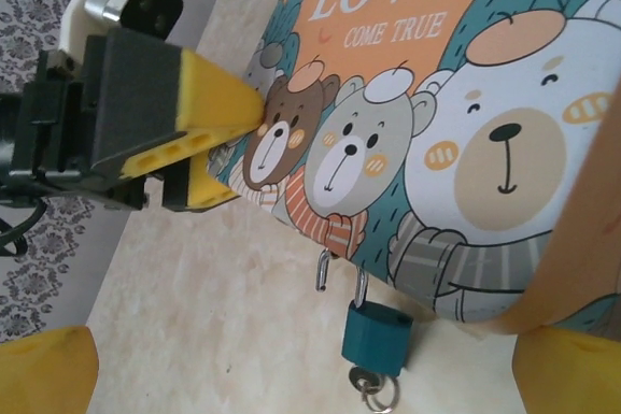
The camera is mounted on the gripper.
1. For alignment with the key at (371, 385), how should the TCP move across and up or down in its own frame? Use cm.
Right 3 centimeters, down 8 centimeters
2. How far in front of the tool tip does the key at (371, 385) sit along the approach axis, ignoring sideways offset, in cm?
5 centimeters
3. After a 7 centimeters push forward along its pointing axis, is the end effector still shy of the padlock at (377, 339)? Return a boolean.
False
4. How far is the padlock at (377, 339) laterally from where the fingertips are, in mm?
Right 27 millimeters
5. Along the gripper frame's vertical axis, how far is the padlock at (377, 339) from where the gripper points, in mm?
Down 45 millimeters
